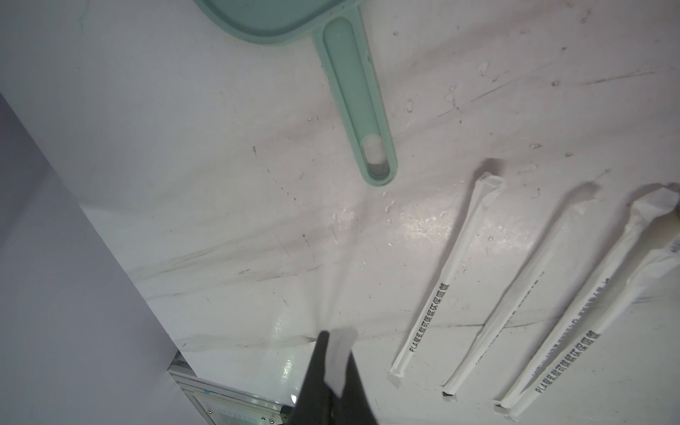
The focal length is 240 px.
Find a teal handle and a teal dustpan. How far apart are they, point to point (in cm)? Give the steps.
Teal handle: at (341, 43), depth ≈ 10.9 cm
Teal dustpan: at (260, 21), depth ≈ 11.1 cm
Gap across the image ≈ 3.9 cm
Depth gap = 11.1 − 10.9 = 0.2 cm
Straight-line distance = √(gap across the image² + depth gap²) = √(3.9² + 0.2²) = 3.9 cm
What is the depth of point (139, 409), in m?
0.389
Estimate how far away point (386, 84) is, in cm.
11.8
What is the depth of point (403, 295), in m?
0.192
